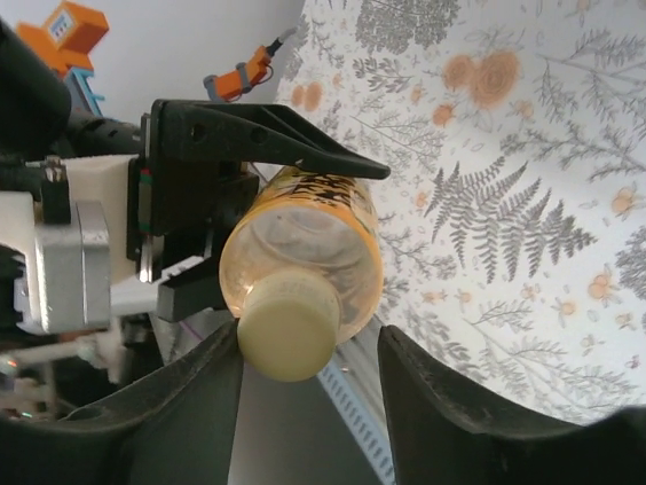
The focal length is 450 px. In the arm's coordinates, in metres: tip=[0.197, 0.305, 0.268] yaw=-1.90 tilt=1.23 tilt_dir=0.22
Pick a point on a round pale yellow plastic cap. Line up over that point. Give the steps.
Round pale yellow plastic cap: at (288, 331)
Spot straight below the gripper: (637, 318)
Offset right in the picture ≈ 0.013 m, ignoring height (the point only appears left of the landing spot because of the viewpoint)
Offset up in the picture ≈ 0.001 m
Picture right, in the arm's axes = (cos(yaw), sin(yaw)) = (cos(-1.90), sin(-1.90)) = (-0.323, -0.946)
Picture up, in the arm's axes = (-sin(yaw), cos(yaw)) = (0.946, -0.323)
Move = offset right × picture right + offset up × picture up = 0.013 × (-0.323, -0.946) + 0.001 × (0.946, -0.323) = (-0.003, -0.013) m
Target = tip + move = (0.197, 0.305) + (-0.003, -0.013) = (0.194, 0.292) m
Length of the move = √((-0.003)² + (-0.013)²) = 0.013 m
Lined up to begin with (within 0.02 m)? 0.013 < 0.02, so yes
